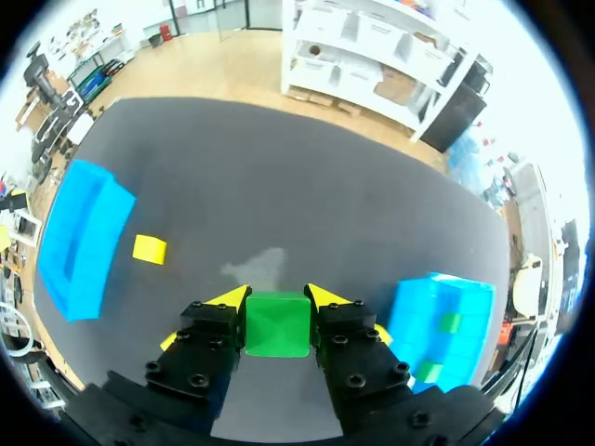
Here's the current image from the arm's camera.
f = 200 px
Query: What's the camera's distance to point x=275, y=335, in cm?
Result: 9.4 cm.
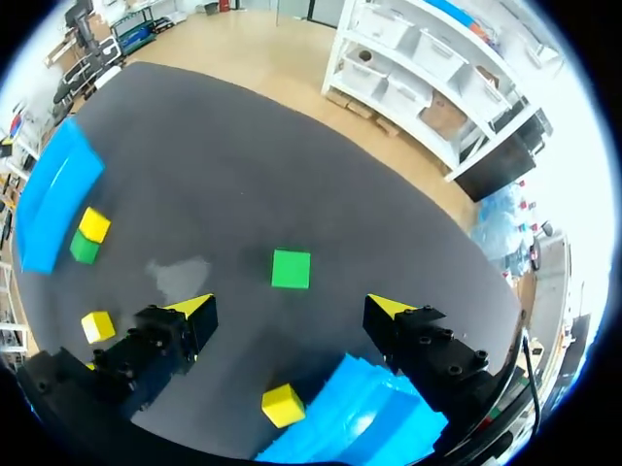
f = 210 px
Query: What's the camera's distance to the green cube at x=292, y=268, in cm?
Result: 16.1 cm.
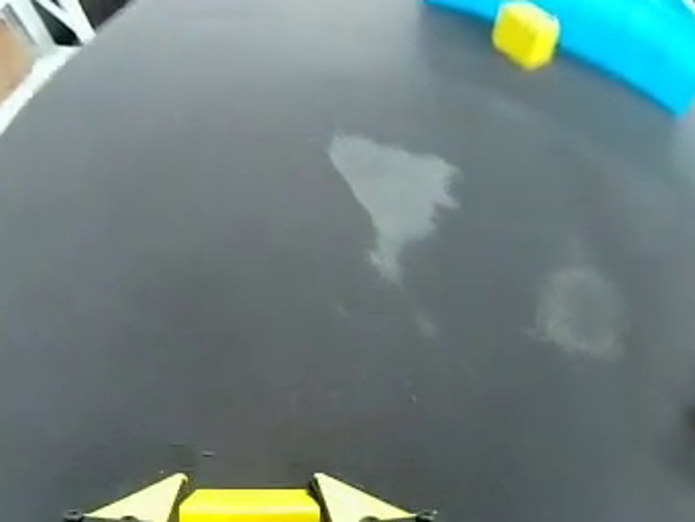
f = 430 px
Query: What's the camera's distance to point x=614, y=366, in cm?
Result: 15.7 cm.
